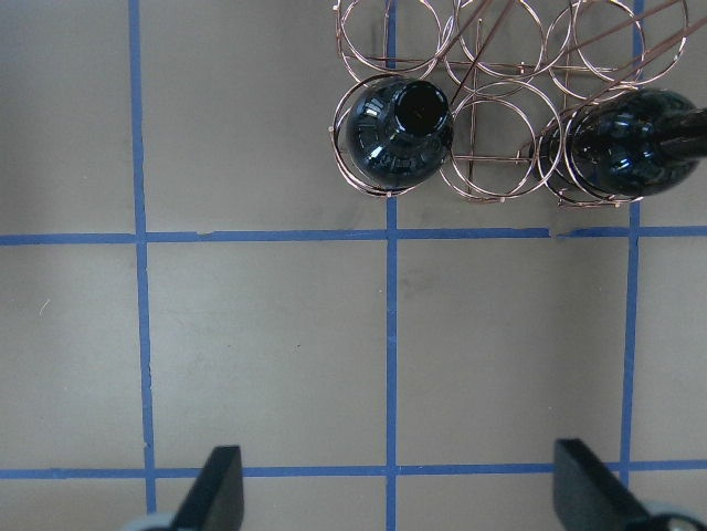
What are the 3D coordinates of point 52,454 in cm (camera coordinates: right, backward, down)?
(-31.2, -51.5, 19.4)

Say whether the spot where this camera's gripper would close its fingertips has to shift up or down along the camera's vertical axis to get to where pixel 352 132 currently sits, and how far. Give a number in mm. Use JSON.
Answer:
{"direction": "up", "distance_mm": 145}

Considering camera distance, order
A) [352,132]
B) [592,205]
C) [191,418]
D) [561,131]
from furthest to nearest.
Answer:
[191,418]
[592,205]
[561,131]
[352,132]

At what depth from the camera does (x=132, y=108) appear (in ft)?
1.597

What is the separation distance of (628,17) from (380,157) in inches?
13.25

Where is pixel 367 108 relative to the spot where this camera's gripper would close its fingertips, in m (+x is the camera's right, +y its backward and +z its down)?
(-0.006, -0.156, -0.155)

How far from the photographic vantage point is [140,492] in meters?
0.519

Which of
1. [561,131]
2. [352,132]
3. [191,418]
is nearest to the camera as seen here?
[352,132]

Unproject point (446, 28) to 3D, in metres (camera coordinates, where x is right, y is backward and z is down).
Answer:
(0.081, -0.479, -0.220)

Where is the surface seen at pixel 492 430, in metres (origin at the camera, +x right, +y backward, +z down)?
(0.134, -0.517, 0.170)

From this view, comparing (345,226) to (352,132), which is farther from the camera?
(345,226)

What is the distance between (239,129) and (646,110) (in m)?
0.343

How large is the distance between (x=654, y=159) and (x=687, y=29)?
0.831 ft

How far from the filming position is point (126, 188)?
1.618 feet

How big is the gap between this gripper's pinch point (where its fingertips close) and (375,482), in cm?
39.6

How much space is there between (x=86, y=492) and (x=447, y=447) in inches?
14.62

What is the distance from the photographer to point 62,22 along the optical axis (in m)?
0.479

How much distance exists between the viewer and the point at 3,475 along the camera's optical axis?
516mm

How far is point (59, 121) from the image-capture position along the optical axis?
1.598 ft

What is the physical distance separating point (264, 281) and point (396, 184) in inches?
8.34

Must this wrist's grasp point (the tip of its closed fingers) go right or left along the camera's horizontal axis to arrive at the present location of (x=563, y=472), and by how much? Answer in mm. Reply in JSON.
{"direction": "right", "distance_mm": 44}

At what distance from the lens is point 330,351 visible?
509mm

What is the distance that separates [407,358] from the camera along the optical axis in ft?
1.673

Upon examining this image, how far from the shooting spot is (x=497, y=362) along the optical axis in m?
0.511

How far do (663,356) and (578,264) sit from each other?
129 millimetres

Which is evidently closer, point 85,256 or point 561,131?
point 561,131

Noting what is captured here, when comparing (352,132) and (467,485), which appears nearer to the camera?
(352,132)
